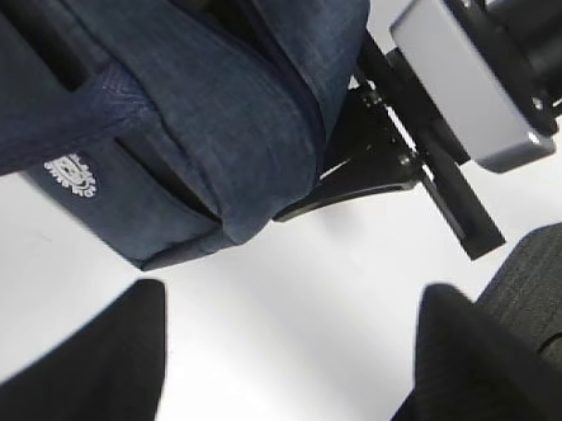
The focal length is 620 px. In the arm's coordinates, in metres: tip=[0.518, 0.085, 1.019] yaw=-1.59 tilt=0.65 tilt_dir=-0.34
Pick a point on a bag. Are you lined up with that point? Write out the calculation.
Bag: at (197, 43)
Where the gripper would land if lowered straight down: (183, 330)
Error right in the image ≈ -0.018 m (measured parallel to the ground, though from here the point appears right of the landing spot)
Error up in the image ≈ 0.083 m
Image right, in the arm's axes = (cos(yaw), sin(yaw)) = (cos(-1.59), sin(-1.59)) = (-0.019, -1.000)
Image up, in the arm's axes = (-sin(yaw), cos(yaw)) = (1.000, -0.019)
Move = error right × image right + error up × image up = -0.018 × (-0.019, -1.000) + 0.083 × (1.000, -0.019) = (0.083, 0.016) m
New position = tip + move = (0.518, 0.085) + (0.083, 0.016) = (0.601, 0.101) m
Distance to move = √(0.083² + 0.016²) = 0.085 m
Lined up (within 0.02 m)? 0.085 ≥ 0.02, so no
